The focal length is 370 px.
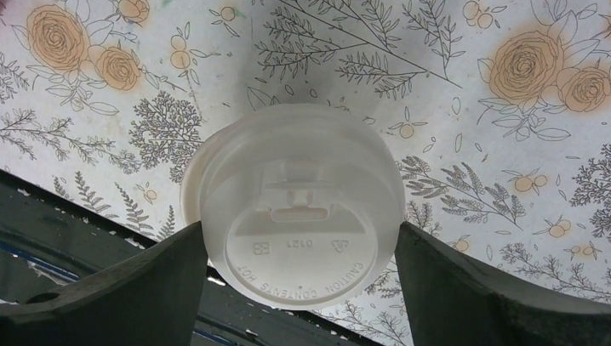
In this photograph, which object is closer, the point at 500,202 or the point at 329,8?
the point at 329,8

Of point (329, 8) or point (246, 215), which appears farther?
point (329, 8)

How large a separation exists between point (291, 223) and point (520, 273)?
0.740 ft

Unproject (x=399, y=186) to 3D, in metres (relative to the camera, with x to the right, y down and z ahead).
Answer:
(0.036, 0.005, 0.142)

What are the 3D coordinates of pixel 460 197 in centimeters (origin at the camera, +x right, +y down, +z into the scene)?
(10.8, 1.7, 25.6)

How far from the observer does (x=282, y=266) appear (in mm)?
143

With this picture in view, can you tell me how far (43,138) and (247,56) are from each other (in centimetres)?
16.2

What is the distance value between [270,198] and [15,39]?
22.3 cm

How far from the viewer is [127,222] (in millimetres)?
283

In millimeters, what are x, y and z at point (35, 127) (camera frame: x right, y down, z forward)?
(-191, -32, 258)

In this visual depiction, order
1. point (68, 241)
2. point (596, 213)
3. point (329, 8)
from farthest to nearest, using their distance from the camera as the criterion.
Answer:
point (68, 241), point (596, 213), point (329, 8)

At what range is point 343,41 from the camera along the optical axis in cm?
22.3

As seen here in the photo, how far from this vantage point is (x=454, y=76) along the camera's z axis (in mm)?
226

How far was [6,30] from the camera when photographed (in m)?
0.234

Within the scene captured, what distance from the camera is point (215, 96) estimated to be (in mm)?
241

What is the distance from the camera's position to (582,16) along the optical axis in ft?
0.685

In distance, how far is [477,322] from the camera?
7.7cm

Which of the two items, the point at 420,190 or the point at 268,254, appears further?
the point at 420,190

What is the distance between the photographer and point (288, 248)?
0.460 ft

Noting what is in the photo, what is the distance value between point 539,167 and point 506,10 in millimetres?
103

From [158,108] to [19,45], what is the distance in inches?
3.77

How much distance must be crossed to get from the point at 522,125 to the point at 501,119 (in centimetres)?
1.4

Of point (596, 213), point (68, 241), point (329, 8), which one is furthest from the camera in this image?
point (68, 241)
